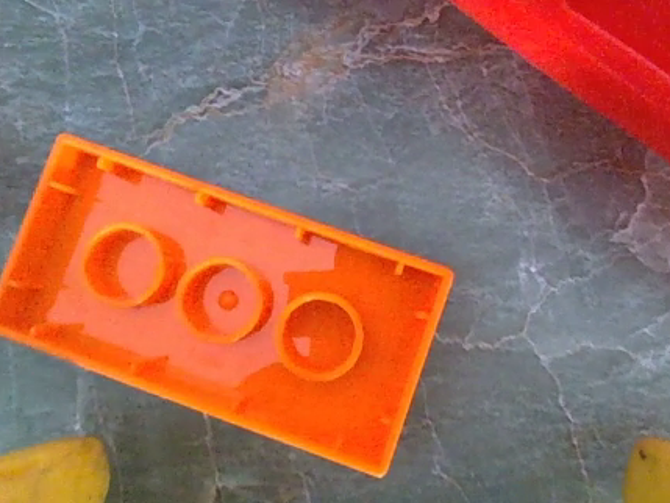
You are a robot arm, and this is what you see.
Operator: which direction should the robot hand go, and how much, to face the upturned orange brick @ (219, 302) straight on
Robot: left: 23 mm, up: 22 mm
